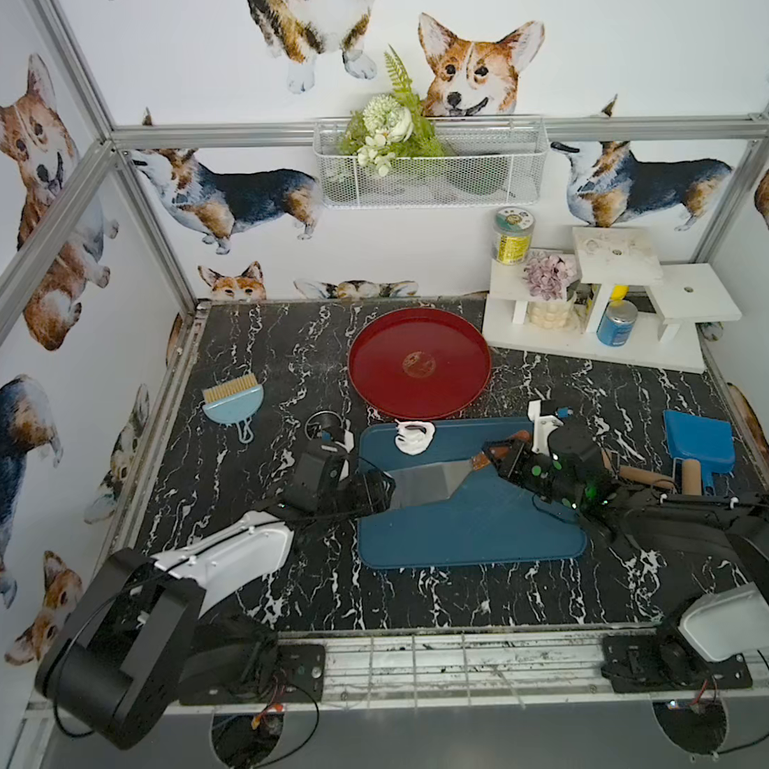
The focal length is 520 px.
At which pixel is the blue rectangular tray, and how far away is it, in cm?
(487, 520), 89.5 cm
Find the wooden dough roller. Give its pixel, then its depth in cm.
(691, 468), 93.6 cm
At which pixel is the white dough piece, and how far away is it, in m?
(413, 437), 0.988 m
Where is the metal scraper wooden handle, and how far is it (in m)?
(413, 487), 0.888 m
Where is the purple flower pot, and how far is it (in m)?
(552, 279), 0.967 m
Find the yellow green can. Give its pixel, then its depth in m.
(513, 228), 1.027 m
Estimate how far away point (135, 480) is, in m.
0.996
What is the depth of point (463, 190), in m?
0.986
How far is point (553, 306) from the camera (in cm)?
111.3
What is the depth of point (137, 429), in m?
1.048
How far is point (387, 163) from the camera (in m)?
0.817
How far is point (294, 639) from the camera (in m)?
0.800
